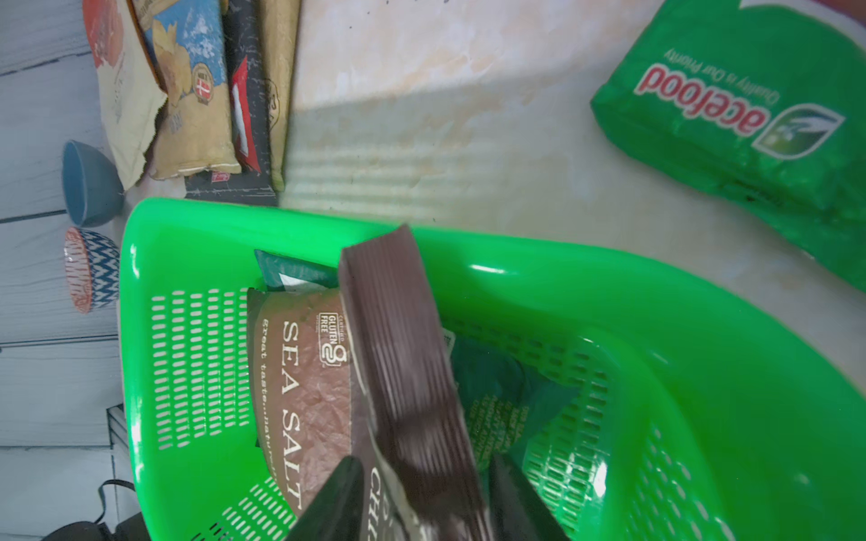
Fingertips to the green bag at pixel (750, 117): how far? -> 15 centimeters
